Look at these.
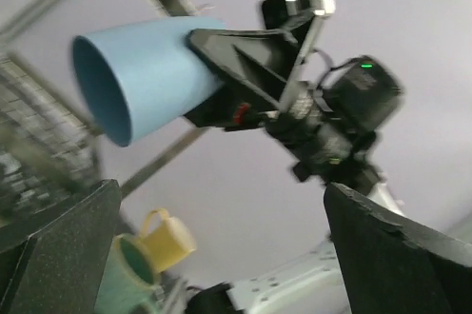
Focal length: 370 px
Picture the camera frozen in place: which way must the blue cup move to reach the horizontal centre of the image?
Right.
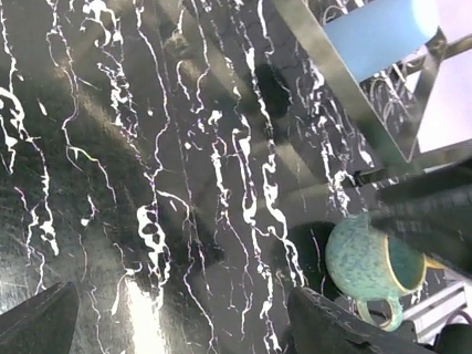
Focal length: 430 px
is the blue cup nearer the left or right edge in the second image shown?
Right.
